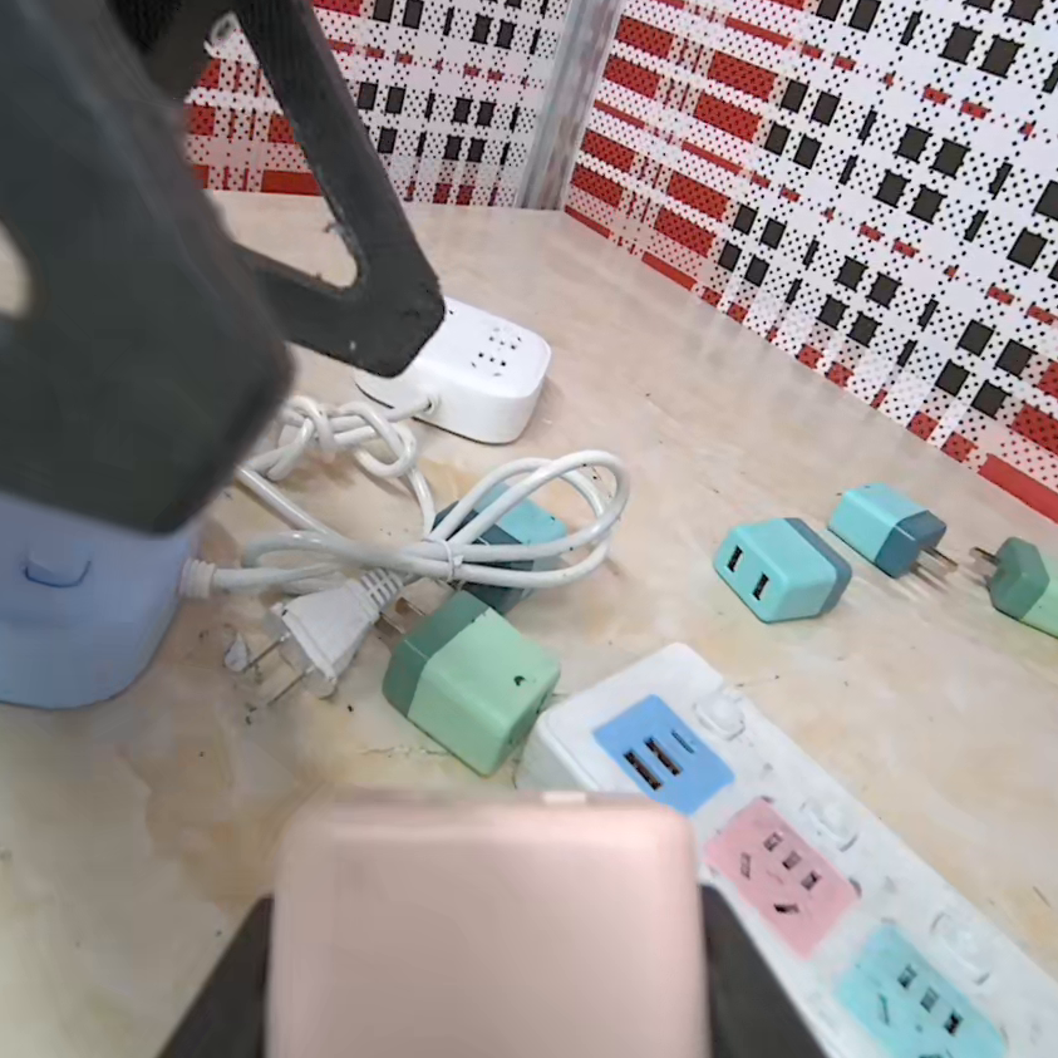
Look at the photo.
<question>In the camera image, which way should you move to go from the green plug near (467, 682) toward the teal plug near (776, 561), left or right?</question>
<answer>right</answer>
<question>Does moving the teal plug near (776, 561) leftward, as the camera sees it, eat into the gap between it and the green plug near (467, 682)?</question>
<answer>yes</answer>
